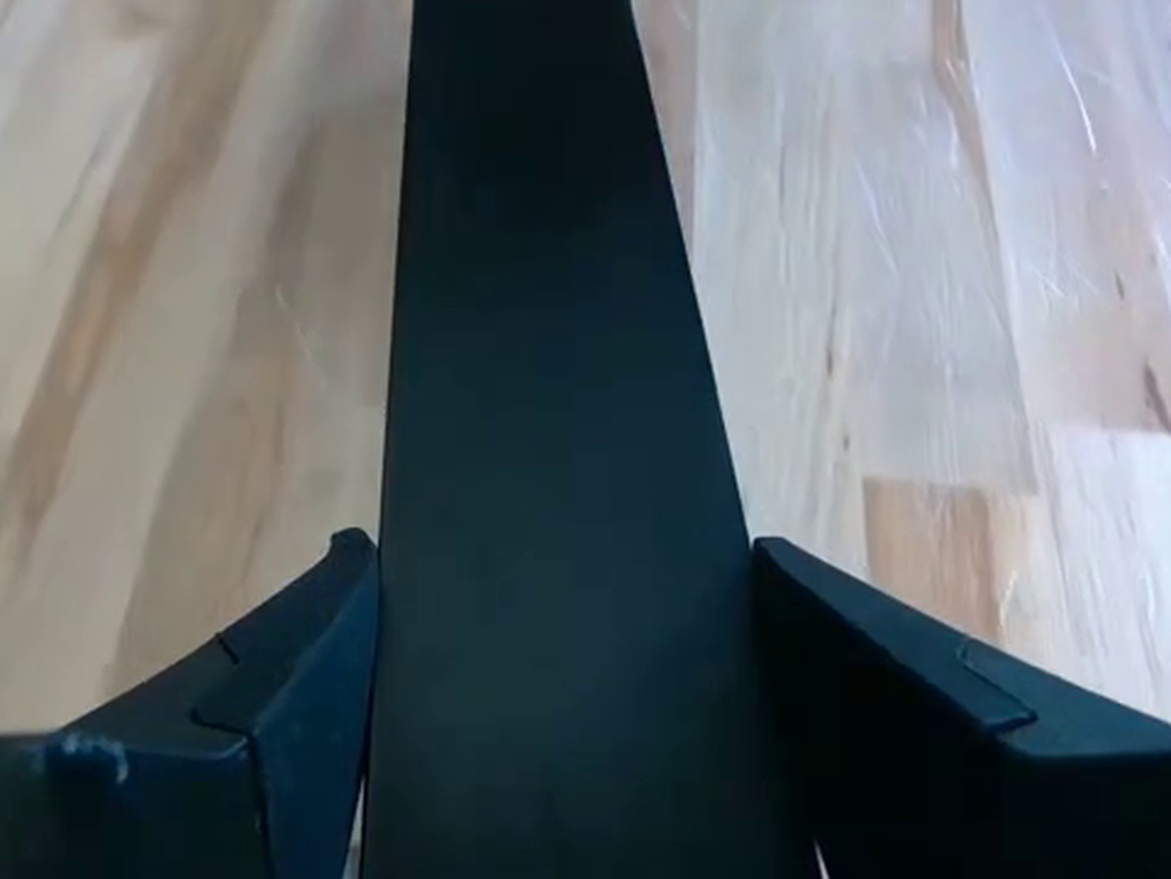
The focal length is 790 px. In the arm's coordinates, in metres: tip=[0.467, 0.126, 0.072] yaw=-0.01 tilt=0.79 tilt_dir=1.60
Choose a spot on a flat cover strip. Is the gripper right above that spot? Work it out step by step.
Flat cover strip: at (545, 367)
Where the gripper would land: (573, 575)
Error right in the picture ≈ -0.003 m
Error up in the picture ≈ 0.026 m
Picture right, in the arm's axes = (cos(yaw), sin(yaw)) = (cos(-0.01), sin(-0.01)) = (1.000, -0.010)
Picture up, in the arm's axes = (-sin(yaw), cos(yaw)) = (0.010, 1.000)
Move = error right × picture right + error up × picture up = -0.003 × (1.000, -0.010) + 0.026 × (0.010, 1.000) = (-0.003, 0.026) m
Target = tip + move = (0.467, 0.126) + (-0.003, 0.026) = (0.464, 0.152) m
Distance to move = √((-0.003)² + 0.026²) = 0.026 m
Lined up (within 0.02 m)? 0.026 ≥ 0.02, so no
